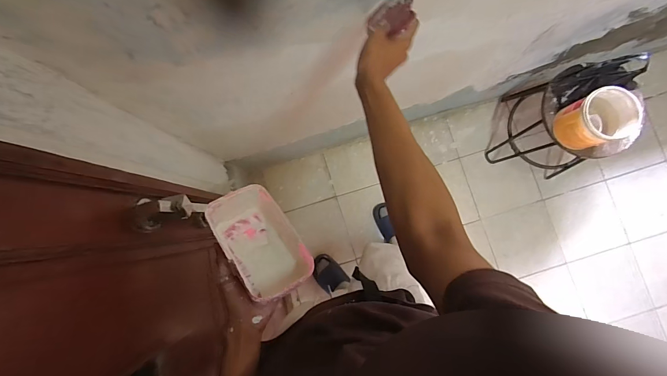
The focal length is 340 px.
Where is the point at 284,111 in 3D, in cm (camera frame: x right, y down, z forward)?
(-15.2, -23.4, 104.4)

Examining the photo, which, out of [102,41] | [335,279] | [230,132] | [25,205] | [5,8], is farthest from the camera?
[335,279]

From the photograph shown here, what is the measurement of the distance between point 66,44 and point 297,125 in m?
0.733

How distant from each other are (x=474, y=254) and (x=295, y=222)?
1.308 metres

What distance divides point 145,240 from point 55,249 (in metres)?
0.136

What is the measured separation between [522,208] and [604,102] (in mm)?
553

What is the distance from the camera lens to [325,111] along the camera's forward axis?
1.165 m

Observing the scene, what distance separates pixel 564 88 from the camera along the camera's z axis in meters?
1.119

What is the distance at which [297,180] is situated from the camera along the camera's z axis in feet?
5.236

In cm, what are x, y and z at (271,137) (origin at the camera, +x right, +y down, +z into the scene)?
(-21.8, -17.7, 119.2)

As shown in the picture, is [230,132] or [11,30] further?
[230,132]

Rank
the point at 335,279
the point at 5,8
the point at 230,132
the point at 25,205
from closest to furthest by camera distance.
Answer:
the point at 25,205 → the point at 5,8 → the point at 230,132 → the point at 335,279

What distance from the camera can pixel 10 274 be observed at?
28.9 cm

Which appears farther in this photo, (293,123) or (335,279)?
(335,279)

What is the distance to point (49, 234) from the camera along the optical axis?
327mm

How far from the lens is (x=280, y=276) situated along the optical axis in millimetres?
575

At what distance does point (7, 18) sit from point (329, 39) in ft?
1.631

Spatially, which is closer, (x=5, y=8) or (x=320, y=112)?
(x=5, y=8)

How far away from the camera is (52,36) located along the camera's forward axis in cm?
47.6

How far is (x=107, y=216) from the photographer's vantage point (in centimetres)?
40.4

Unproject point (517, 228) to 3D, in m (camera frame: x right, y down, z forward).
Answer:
(0.789, 0.175, 1.455)

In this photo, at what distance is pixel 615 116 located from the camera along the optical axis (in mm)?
1044

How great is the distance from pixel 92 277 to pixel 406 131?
0.420 metres
